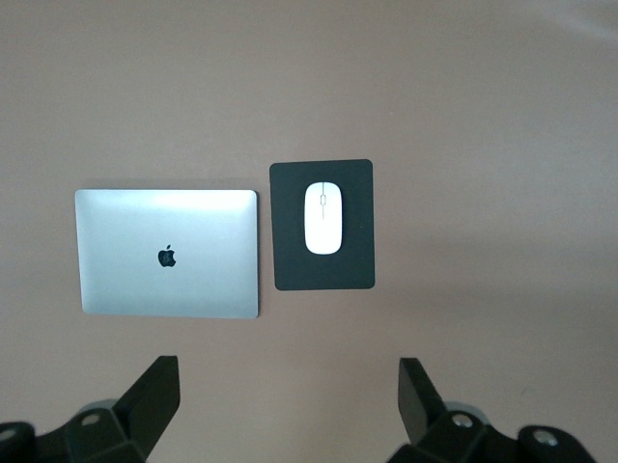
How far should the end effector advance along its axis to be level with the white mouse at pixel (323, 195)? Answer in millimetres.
Approx. 429 millimetres.
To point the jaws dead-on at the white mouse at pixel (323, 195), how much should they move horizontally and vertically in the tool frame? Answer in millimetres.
27 millimetres to the right / 88 millimetres up.
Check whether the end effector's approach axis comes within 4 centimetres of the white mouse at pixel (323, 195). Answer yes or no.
No
